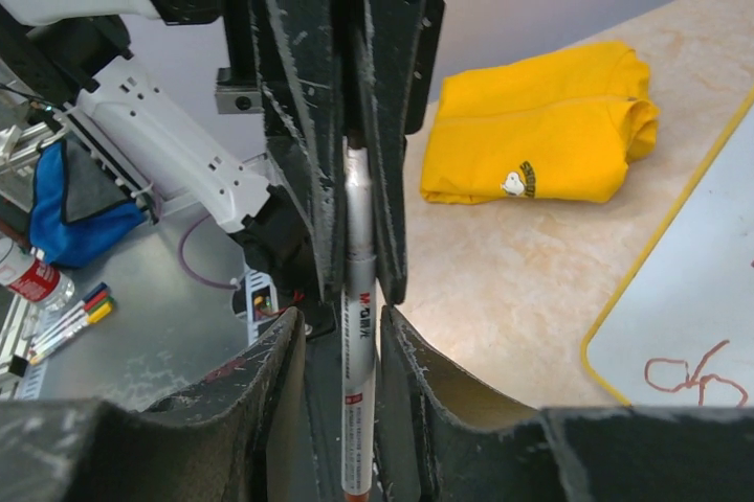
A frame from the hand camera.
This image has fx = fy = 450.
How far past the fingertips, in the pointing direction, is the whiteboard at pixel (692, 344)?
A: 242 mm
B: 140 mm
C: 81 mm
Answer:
C
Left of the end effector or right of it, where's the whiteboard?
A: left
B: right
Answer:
B
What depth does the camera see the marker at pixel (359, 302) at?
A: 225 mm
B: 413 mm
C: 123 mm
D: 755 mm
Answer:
C
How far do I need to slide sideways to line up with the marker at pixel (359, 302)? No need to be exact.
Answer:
right by 5 mm
